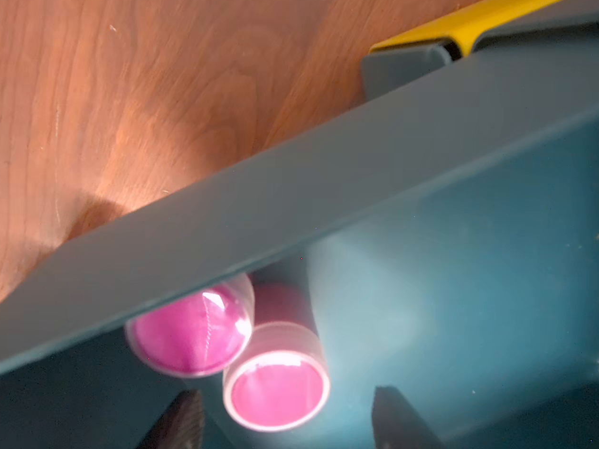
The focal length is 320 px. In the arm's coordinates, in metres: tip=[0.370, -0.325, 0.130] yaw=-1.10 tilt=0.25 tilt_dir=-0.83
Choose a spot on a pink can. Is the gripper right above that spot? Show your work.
Pink can: at (276, 388)
Going straight down, the gripper lands at: (288, 388)
Offset right in the image ≈ -0.004 m
Offset up in the image ≈ 0.000 m
Image right, in the arm's axes = (cos(yaw), sin(yaw)) = (cos(-1.10), sin(-1.10)) = (0.454, -0.891)
Image up, in the arm's axes = (-sin(yaw), cos(yaw)) = (0.891, 0.454)
Move = offset right × image right + offset up × image up = -0.004 × (0.454, -0.891) + 0.000 × (0.891, 0.454) = (-0.002, 0.004) m
Target = tip + move = (0.370, -0.325) + (-0.002, 0.004) = (0.368, -0.321) m
Distance to move = √((-0.002)² + 0.004²) = 0.004 m
Lined up (within 0.02 m)? 0.004 < 0.02, so yes
